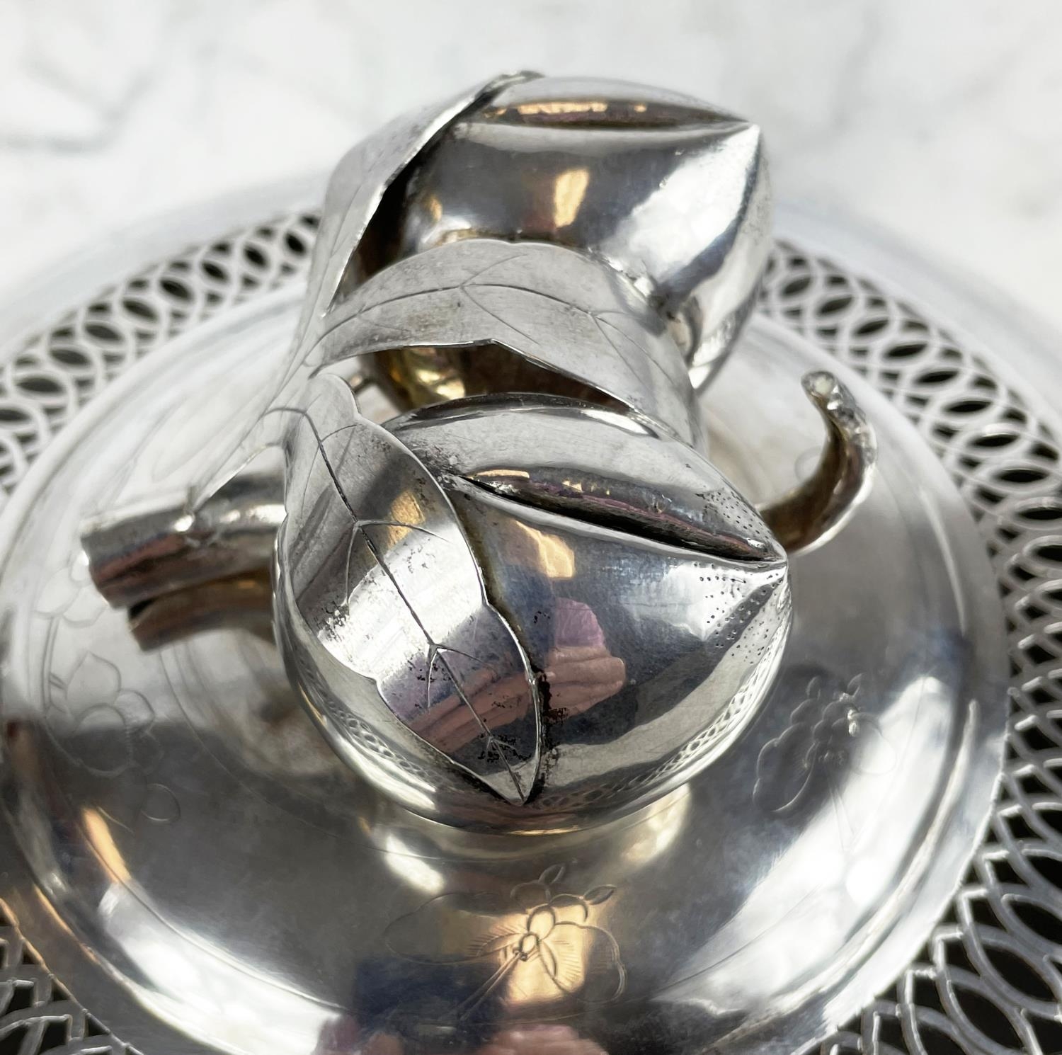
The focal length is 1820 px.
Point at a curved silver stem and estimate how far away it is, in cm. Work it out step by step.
Pixel: (832, 471)
Edge pixels: (802, 549), (851, 394)
Size in the image = sqrt((851 - 802)**2 + (549 - 394)**2) = 163 px
Real size ~ 1.2 cm
Distance = focal length * real size / size in the image = 1820 * 1.2 / 163 = 13.4 cm
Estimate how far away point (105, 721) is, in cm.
14.4
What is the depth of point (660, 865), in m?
0.136
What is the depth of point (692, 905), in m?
0.134
